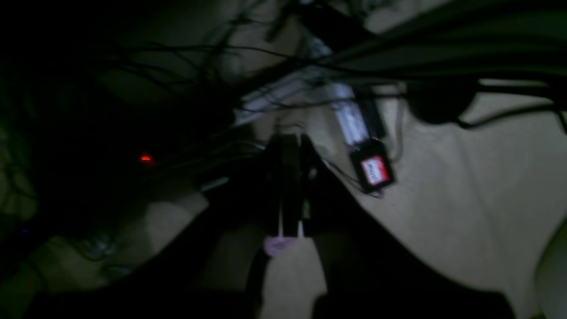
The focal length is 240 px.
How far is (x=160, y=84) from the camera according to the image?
490 mm

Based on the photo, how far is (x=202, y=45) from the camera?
19.04 inches

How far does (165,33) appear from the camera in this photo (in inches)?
18.70

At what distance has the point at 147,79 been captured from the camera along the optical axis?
0.485m

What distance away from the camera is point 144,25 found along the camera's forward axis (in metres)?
0.469
